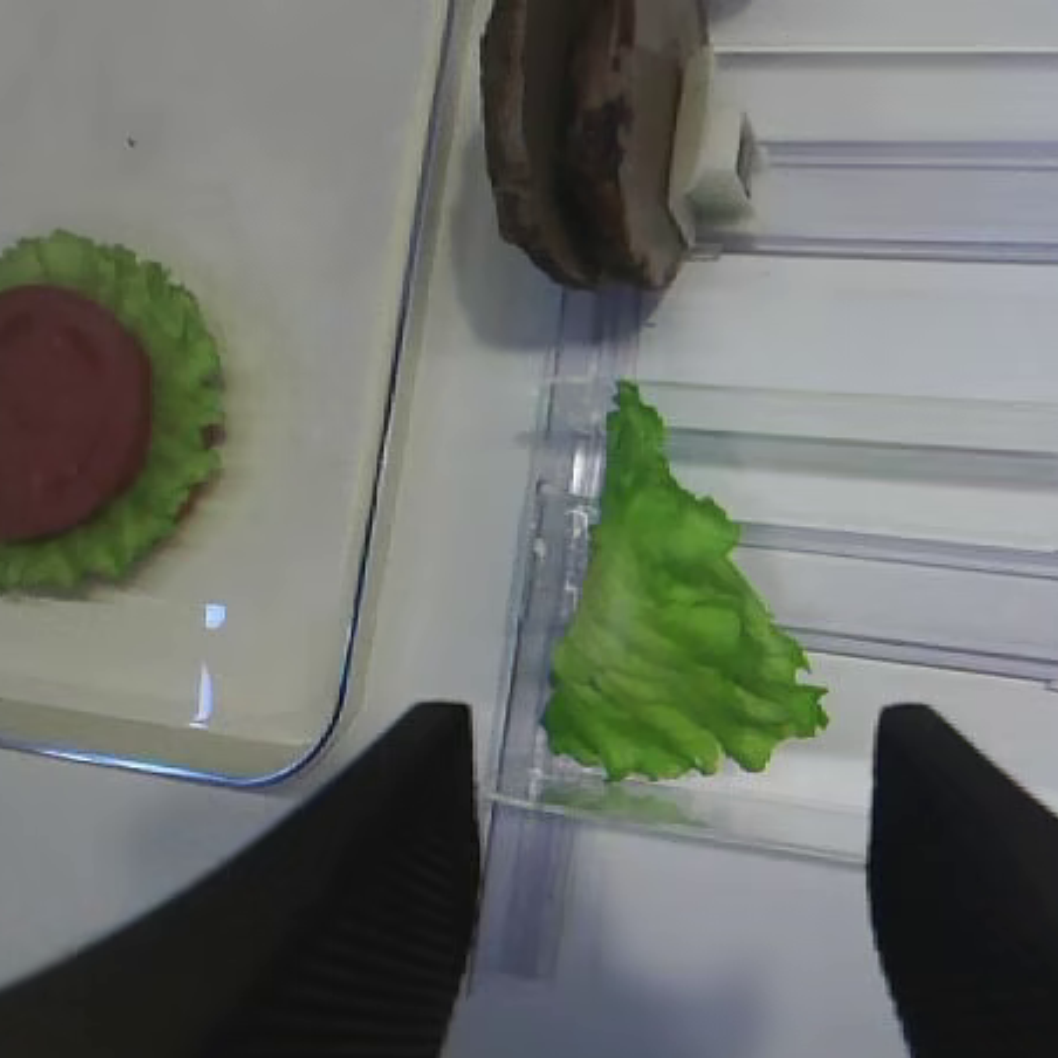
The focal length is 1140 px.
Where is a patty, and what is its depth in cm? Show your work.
Location: (38, 380)
Edge pixels: (39, 286), (39, 537)
Apparent size = 537 - 286 = 251 px
Actual size ≈ 8.0 cm
Depth = focal length * actual size / apparent size = 1140 * 8.0 / 251 = 36.3 cm
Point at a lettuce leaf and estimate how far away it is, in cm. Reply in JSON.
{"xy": [672, 665], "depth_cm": 27.4}
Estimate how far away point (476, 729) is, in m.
0.342
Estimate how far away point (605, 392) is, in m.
0.349
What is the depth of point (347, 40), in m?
0.386
